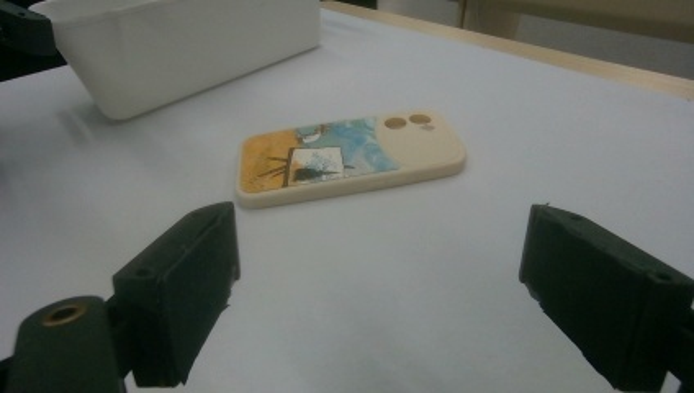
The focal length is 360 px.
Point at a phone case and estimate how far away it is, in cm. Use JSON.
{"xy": [342, 158], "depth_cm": 25.8}
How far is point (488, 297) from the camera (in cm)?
18.7
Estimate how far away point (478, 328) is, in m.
0.17
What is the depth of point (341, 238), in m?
0.22
